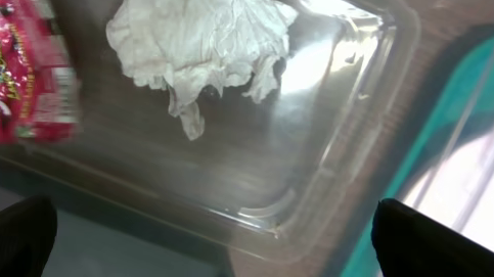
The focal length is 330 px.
### Fingertips to the red wrapper, what's the distance?
14.0 cm

